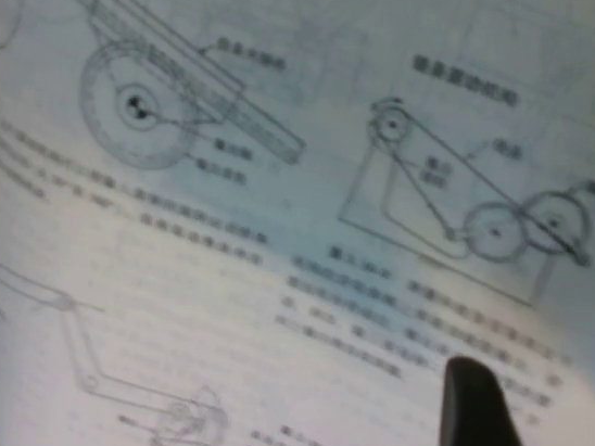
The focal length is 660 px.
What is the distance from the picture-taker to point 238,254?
0.149m

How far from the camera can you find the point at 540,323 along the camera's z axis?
131 millimetres

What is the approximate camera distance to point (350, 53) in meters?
0.124

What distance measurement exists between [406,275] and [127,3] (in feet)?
0.262

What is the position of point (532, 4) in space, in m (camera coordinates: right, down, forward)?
(0.040, -0.037, 0.111)

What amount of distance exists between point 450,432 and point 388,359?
0.054 meters

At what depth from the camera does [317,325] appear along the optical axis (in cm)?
14.9

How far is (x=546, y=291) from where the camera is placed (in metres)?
0.128

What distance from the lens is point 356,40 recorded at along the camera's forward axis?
0.404ft

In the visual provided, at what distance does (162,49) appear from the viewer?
137mm

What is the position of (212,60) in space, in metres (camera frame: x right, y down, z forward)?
(-0.017, -0.033, 0.134)

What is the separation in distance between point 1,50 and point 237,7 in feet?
0.199

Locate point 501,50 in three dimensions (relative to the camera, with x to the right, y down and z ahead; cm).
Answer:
(3.6, -3.0, 11.5)

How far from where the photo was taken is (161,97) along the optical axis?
0.141m

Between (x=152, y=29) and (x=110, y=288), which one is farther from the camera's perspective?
(x=110, y=288)

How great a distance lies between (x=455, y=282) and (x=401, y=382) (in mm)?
28

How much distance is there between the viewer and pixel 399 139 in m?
0.127

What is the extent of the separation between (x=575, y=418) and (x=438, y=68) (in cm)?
7.7

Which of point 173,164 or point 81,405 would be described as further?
point 81,405

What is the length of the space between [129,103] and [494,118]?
0.076 m
